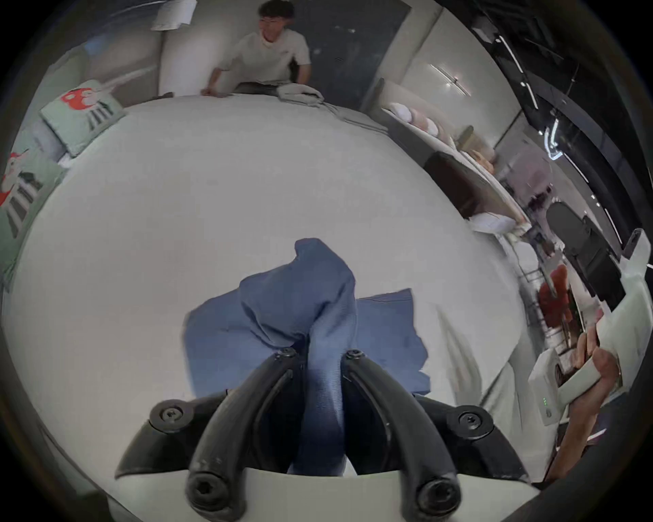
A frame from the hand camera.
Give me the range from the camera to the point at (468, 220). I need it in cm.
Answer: 136.3 cm
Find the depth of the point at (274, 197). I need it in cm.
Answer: 31.9 cm
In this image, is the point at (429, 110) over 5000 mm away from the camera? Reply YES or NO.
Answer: NO
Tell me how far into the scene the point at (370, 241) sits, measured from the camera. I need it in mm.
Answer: 334 mm
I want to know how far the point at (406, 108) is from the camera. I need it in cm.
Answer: 194.4 cm
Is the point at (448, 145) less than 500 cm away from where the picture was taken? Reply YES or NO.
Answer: YES
